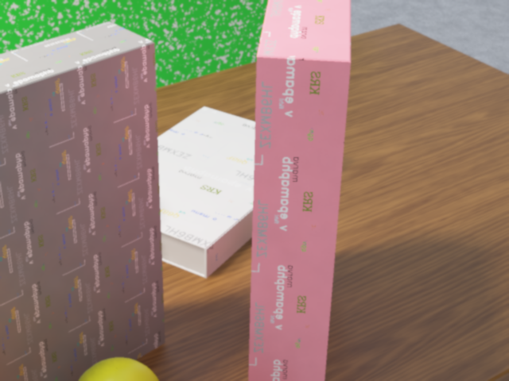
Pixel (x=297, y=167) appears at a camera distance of 58.8 cm.
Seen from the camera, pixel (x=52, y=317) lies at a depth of 68.6 cm.
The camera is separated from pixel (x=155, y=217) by 72.2 cm.
